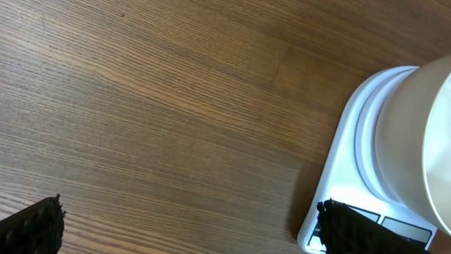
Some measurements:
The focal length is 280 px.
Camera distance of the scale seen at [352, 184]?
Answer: 10.9in.
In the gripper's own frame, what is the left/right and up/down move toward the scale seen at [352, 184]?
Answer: 6.1in to the right and 4.3in down.
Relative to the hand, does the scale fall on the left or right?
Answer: Right.
